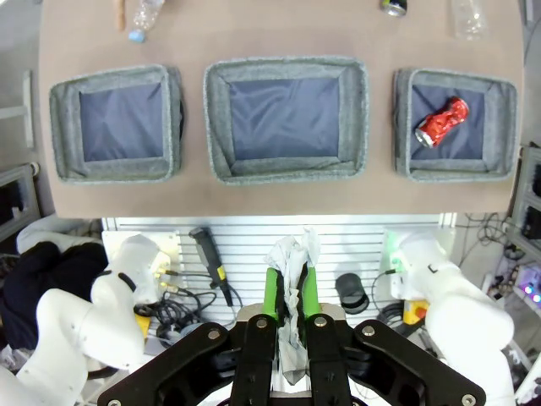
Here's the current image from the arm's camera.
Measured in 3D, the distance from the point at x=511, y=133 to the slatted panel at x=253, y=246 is 726 millimeters.
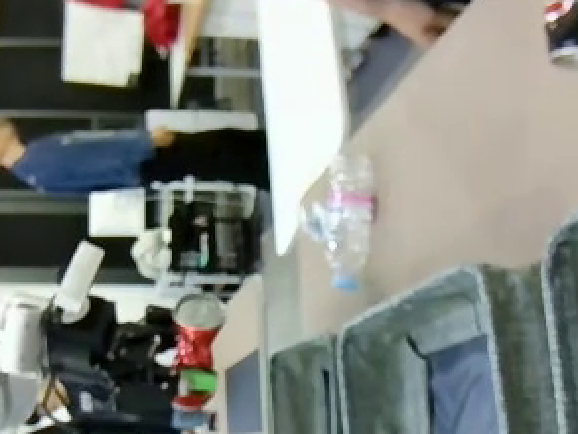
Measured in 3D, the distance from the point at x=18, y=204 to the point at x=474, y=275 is 5822 millimeters.
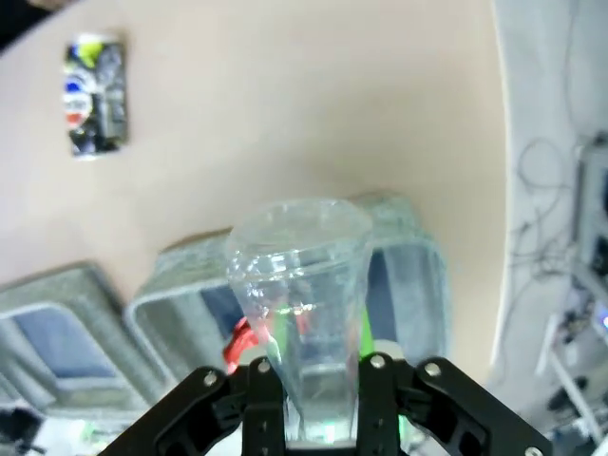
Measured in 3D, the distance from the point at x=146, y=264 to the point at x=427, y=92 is 339 millimeters.
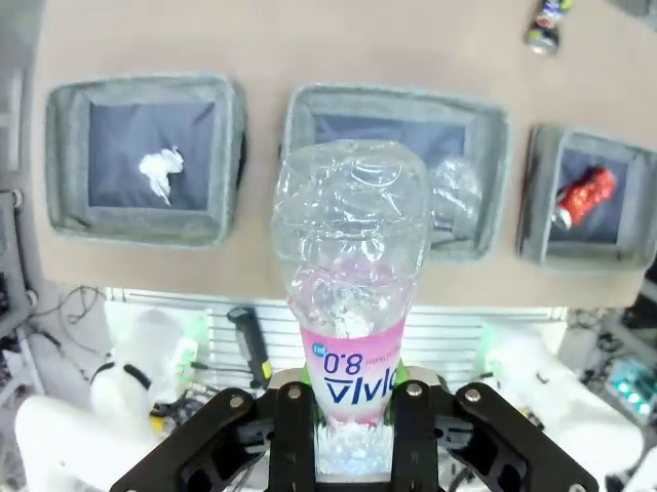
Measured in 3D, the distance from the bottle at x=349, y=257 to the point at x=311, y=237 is 10 millimeters.
